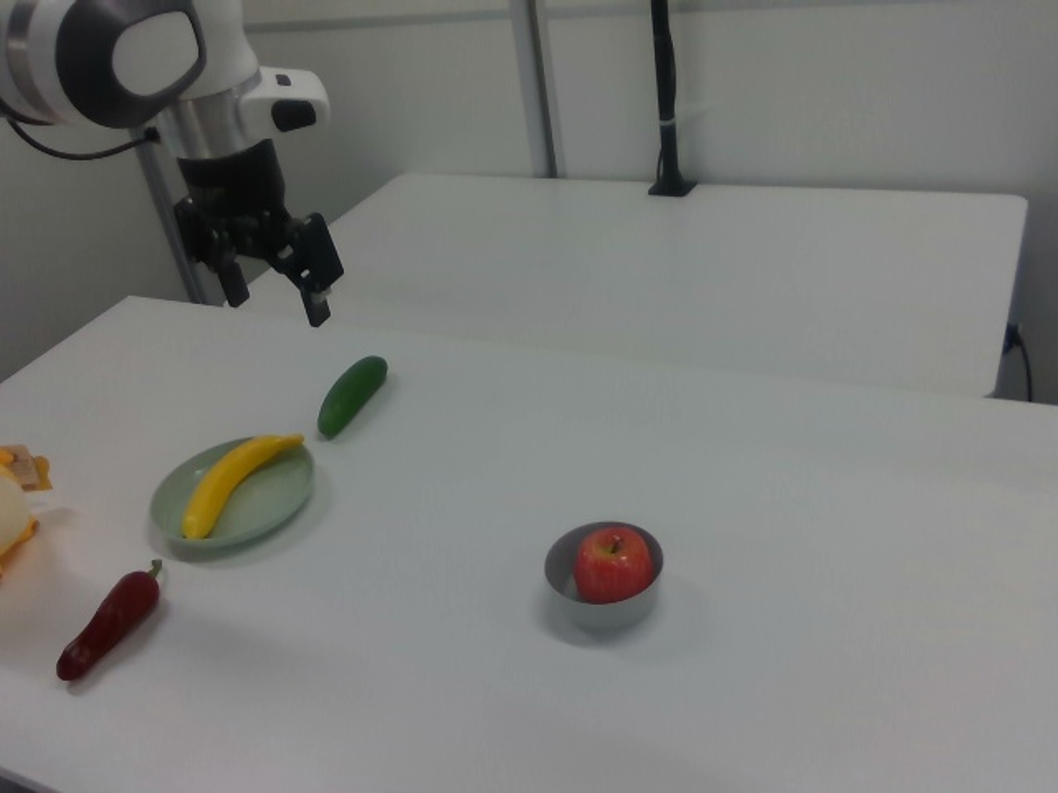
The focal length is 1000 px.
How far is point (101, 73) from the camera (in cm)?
63.0
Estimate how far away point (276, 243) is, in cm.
82.7
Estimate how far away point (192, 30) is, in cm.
67.6
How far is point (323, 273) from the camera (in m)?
0.83
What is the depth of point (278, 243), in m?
0.83
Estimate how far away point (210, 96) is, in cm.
72.9
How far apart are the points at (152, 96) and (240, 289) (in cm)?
27.2
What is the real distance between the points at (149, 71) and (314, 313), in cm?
26.2
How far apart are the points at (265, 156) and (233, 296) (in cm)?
16.4
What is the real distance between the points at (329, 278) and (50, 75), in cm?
26.7
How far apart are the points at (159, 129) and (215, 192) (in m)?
0.06
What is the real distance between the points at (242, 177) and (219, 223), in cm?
7.8
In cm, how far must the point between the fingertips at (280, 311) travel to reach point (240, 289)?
4.6
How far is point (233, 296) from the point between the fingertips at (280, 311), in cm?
4.6
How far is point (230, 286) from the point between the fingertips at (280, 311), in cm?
5.0
